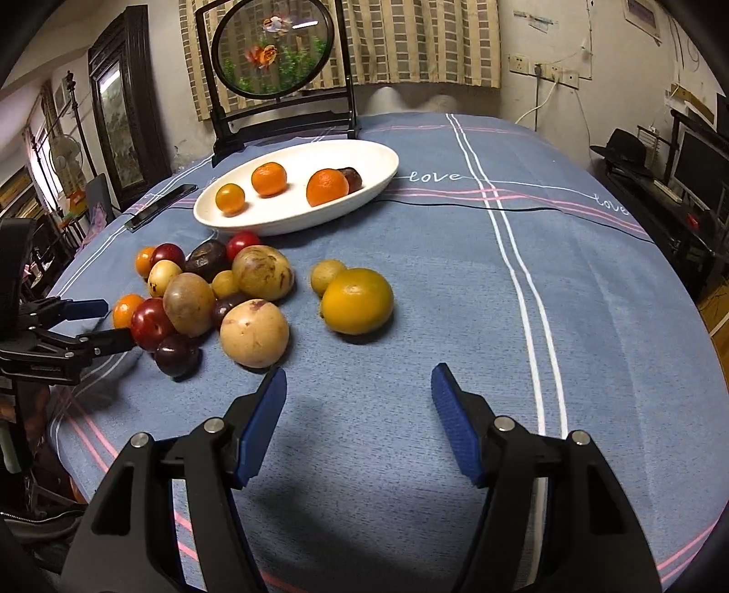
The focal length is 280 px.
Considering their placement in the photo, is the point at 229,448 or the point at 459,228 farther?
the point at 459,228

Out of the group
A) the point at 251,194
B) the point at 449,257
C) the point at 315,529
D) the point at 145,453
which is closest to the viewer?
the point at 145,453

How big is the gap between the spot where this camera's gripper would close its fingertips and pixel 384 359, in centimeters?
2.5

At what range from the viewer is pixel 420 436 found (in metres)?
0.117

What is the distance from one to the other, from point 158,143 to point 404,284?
5.906 feet

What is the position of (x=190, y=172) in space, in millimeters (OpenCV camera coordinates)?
(-409, -300, 532)

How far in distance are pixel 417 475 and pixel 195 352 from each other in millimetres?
149

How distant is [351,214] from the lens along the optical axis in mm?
267

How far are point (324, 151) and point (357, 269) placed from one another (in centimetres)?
31.5

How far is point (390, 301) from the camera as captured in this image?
0.155 meters

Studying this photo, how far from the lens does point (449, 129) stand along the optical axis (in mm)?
468

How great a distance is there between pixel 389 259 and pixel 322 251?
0.057 m

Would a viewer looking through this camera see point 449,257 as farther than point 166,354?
Yes

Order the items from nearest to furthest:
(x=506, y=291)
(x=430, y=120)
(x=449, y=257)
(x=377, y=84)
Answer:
(x=506, y=291) → (x=449, y=257) → (x=430, y=120) → (x=377, y=84)

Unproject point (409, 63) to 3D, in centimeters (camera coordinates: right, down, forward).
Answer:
(18.8, -90.0, 78.7)

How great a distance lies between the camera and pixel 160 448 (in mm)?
61

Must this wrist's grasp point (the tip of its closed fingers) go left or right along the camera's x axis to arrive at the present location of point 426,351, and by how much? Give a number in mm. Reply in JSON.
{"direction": "right", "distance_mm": 35}

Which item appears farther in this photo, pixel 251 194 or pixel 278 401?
pixel 251 194

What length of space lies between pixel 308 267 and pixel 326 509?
169 millimetres

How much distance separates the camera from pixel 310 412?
13.3 cm

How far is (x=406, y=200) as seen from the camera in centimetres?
27.7

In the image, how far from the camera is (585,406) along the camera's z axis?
104 millimetres

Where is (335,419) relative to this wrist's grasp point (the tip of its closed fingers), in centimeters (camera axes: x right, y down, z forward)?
(-1.4, 2.4, 0.0)

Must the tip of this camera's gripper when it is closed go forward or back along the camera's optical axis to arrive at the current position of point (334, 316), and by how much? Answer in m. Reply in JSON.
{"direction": "forward", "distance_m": 0.022}

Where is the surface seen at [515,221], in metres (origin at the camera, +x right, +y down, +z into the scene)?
(0.146, -0.072, 0.229)

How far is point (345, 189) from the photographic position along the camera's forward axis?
0.248 meters

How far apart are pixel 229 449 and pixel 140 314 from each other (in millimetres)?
151
